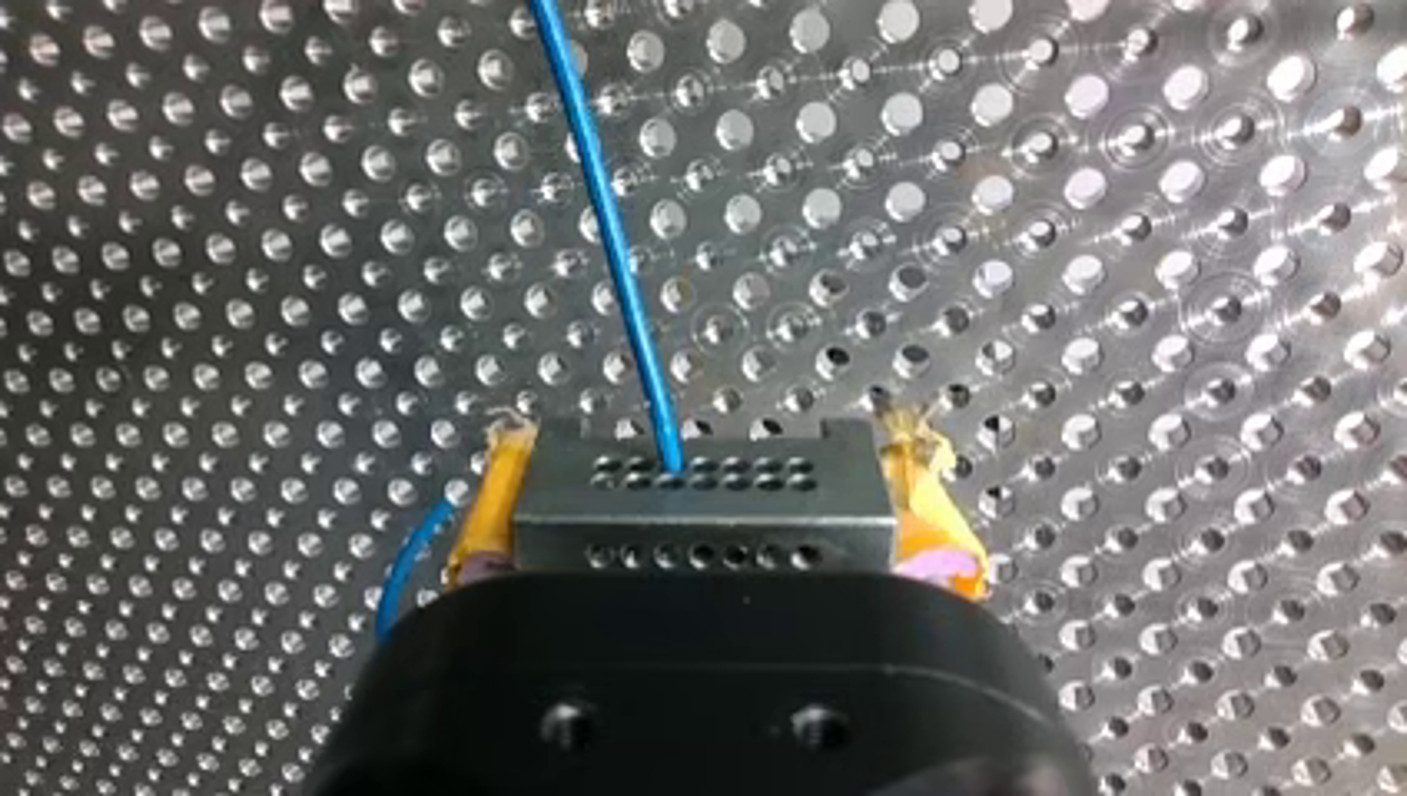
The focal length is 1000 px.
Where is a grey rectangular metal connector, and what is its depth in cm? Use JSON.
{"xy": [774, 505], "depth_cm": 10.8}
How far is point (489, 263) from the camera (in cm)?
30.0
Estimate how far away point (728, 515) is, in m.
0.106
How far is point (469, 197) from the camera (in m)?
0.293
